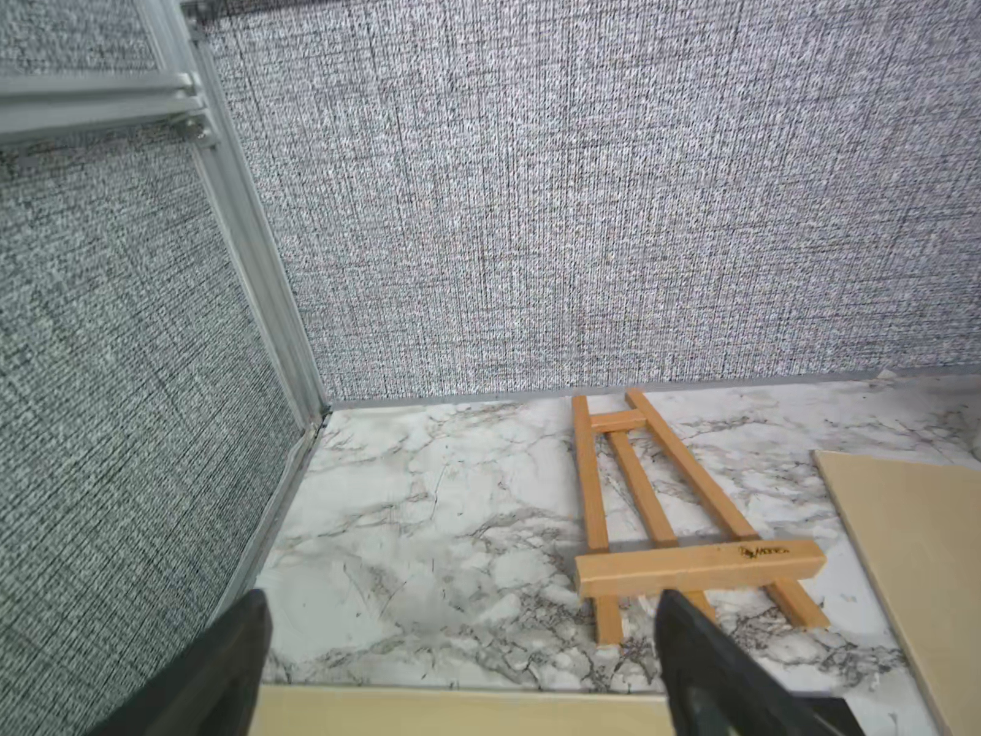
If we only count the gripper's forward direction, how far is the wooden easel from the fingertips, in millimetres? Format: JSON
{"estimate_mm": 159}
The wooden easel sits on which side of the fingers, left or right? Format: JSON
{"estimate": "right"}
